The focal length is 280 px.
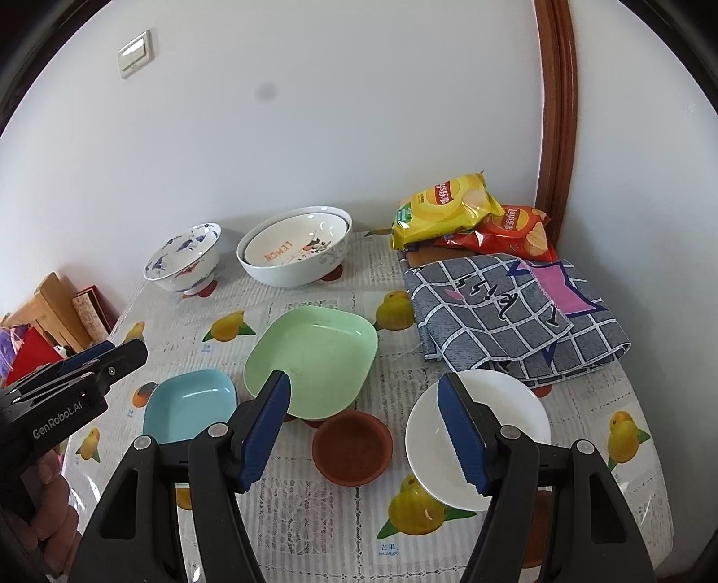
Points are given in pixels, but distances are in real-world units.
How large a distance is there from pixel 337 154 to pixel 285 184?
11.7cm

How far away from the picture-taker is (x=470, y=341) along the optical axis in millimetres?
248

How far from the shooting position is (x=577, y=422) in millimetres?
215

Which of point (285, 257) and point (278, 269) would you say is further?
point (285, 257)

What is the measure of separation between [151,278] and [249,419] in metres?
0.483

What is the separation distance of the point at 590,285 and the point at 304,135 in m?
0.530

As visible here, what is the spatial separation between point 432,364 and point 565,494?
0.828 feet

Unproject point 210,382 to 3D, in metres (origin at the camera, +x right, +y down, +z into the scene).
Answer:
(-0.185, 0.092, 0.286)

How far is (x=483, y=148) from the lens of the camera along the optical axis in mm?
448

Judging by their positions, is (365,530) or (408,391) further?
(408,391)

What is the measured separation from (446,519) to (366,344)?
0.218m

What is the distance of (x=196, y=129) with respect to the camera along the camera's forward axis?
0.374 m

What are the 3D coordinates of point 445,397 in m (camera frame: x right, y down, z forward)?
(0.032, 0.037, 0.102)

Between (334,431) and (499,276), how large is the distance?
269mm

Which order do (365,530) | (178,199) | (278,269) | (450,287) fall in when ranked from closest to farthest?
(365,530), (450,287), (278,269), (178,199)

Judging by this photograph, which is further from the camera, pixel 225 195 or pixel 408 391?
pixel 225 195

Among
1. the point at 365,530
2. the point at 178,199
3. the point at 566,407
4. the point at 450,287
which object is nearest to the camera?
the point at 365,530

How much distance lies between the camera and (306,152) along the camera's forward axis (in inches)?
17.53

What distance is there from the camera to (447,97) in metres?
0.380

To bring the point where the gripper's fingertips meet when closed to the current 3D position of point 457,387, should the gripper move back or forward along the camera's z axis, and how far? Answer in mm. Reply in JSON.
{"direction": "back", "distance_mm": 32}

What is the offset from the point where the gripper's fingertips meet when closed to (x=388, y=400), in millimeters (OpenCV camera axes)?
(23, 64, 149)

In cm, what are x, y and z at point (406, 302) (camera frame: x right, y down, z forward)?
(5.6, -0.3, 37.0)

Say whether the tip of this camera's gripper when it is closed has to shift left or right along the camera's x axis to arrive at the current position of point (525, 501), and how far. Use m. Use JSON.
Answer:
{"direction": "right", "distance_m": 0.037}

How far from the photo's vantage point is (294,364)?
32.4cm

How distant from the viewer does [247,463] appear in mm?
64

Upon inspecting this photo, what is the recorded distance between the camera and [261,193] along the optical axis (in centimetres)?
48.9

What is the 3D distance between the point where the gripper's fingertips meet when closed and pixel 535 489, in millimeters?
92
